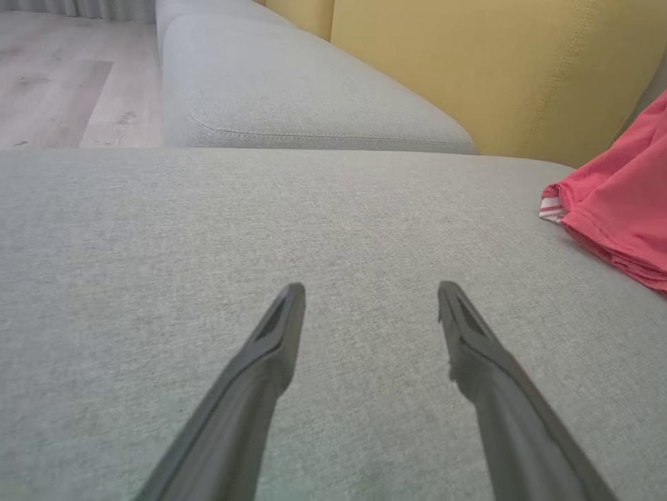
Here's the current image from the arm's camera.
The nearer to the camera, of pixel [14, 45] and pixel [37, 332], is pixel [37, 332].
Out of pixel [461, 212] and pixel [315, 241], the one further from the camera is pixel [461, 212].
The segment joining pixel [461, 212] and pixel [14, 45] has a length of 102.1 inches.
